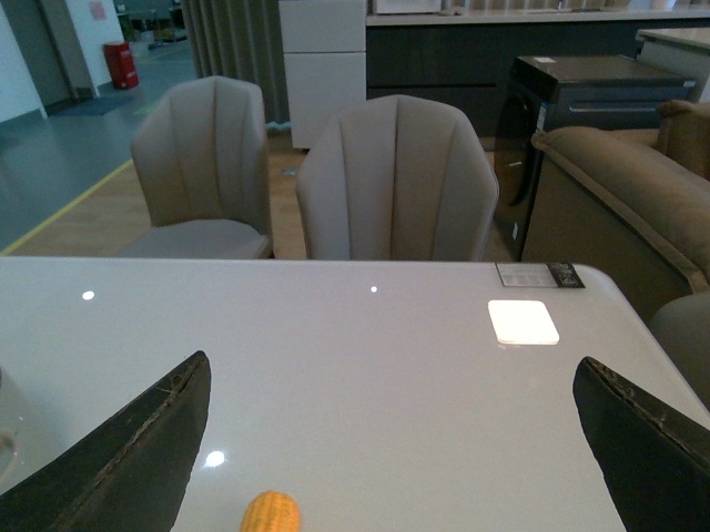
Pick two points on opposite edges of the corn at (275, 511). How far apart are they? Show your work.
True size ≈ 4.7 cm
Endpoints: (245, 511), (300, 511)
Apparent size = 300 - 245 = 55 px
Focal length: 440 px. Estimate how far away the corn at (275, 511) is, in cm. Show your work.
Distance from the camera = focal length · true size / apparent size = 440 · 4.7 / 55 = 37.6 cm
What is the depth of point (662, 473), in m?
0.075
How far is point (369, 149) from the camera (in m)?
1.013
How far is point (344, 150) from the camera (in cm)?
101.3
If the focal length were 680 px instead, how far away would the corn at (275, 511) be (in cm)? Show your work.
Distance from the camera = focal length · true size / apparent size = 680 · 4.7 / 55 = 58.1 cm
